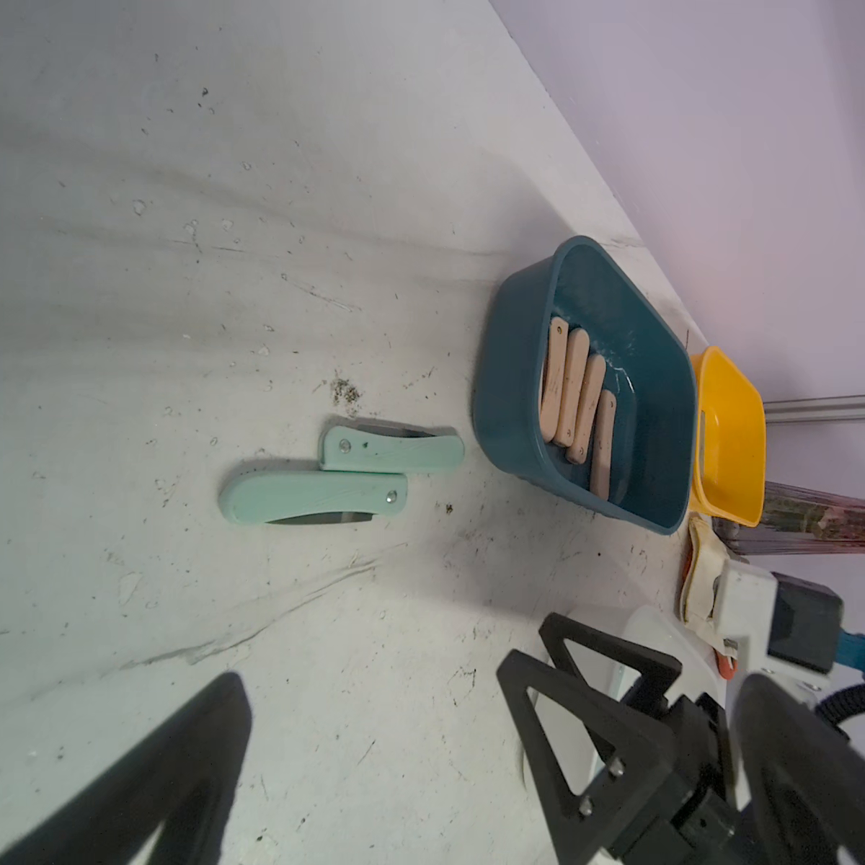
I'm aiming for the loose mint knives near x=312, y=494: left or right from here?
left

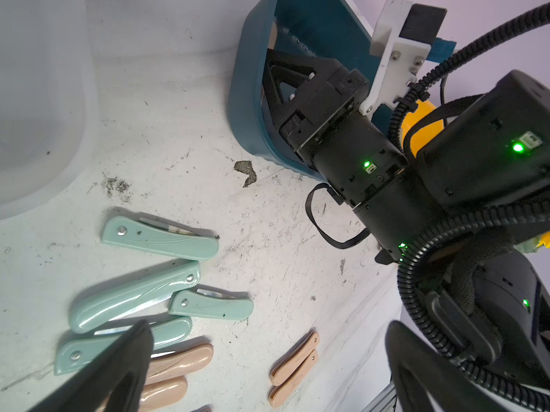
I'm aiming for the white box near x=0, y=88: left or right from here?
left

